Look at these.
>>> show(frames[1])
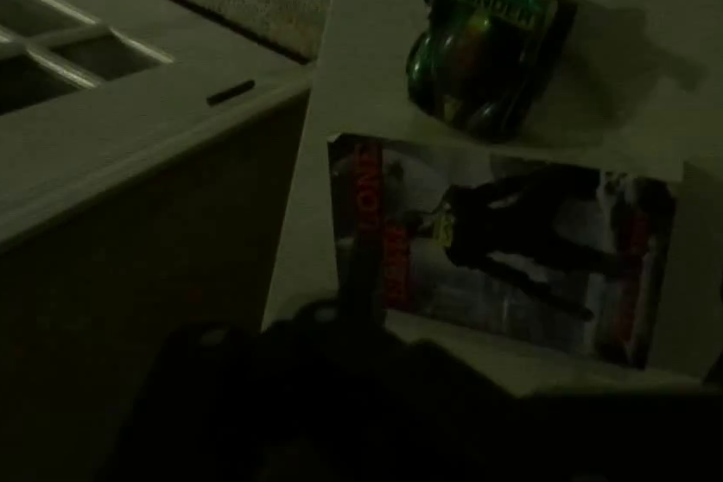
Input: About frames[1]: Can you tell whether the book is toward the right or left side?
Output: right
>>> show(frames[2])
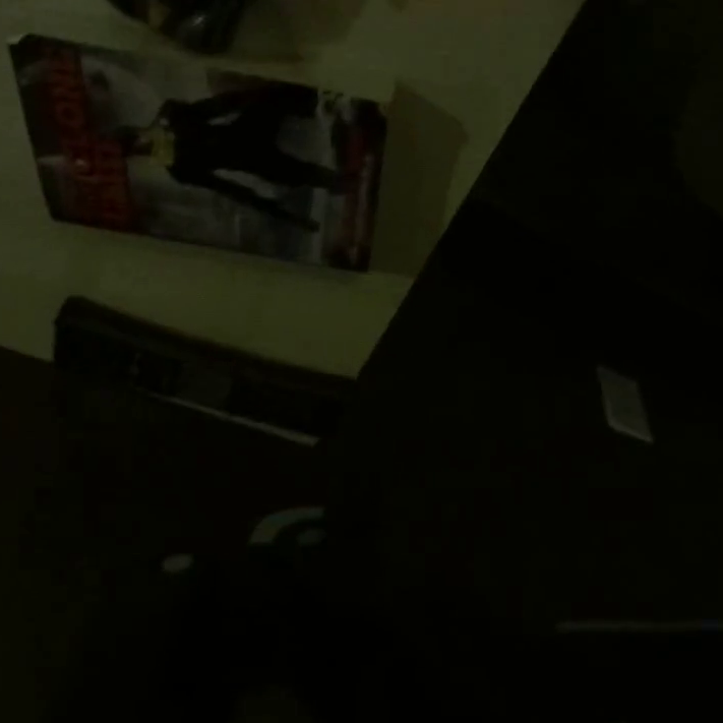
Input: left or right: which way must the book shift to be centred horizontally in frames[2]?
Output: right
